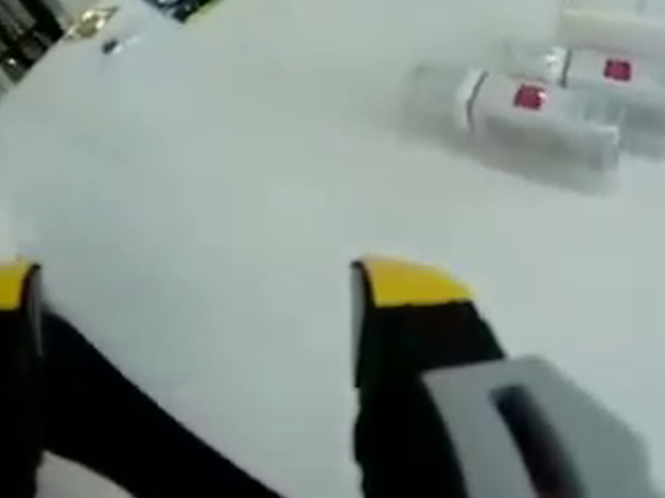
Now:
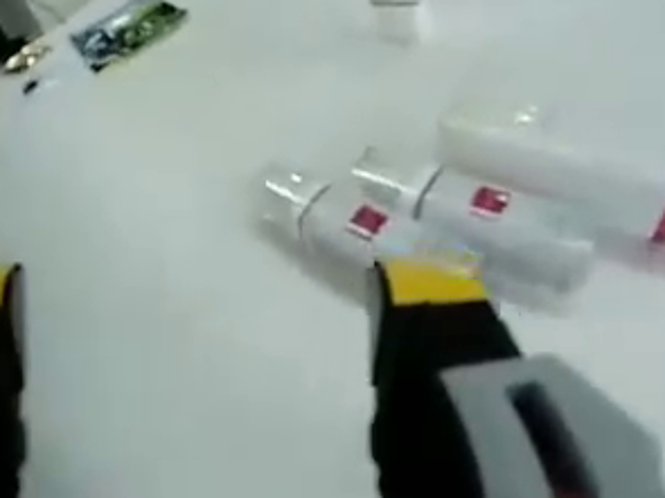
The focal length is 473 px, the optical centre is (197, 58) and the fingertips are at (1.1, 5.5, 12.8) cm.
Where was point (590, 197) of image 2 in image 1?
out of view
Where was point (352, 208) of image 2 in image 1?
[512, 89]
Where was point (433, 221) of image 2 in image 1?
[579, 91]
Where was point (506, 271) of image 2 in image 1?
[640, 124]
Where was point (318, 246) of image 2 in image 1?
[491, 125]
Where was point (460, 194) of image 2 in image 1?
[594, 67]
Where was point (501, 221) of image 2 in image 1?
[629, 85]
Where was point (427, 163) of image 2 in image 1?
[554, 49]
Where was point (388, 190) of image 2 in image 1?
[533, 73]
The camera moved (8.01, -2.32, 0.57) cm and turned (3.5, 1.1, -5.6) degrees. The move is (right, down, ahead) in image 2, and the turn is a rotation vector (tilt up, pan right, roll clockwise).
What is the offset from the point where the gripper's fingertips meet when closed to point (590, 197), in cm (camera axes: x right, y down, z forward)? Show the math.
Match in image 1: out of view, so can't triangulate
Estimated depth ≈ 12.8 cm
Right of the camera ≈ 15.0 cm
Down from the camera ≈ 5.3 cm
From the fingertips = (right, down, depth) − fingertips = (15.0, 5.3, 12.8) − (1.1, 5.5, 12.8) = (13.9, -0.2, 0.0) cm
If I closed now, would that point be between the fingertips? no
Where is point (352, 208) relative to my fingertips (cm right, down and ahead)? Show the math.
Match in image 1: (512, 89)
Lens distortion: too large to triangulate
Estimated depth ≈ 18.9 cm
Right of the camera ≈ 6.7 cm
Down from the camera ≈ 6.5 cm
From the fingertips = (right, down, depth) − fingertips = (6.7, 6.5, 18.9) − (1.1, 5.5, 12.8) = (5.6, 1.0, 6.1) cm
If I closed now, would that point be between the fingertips? no
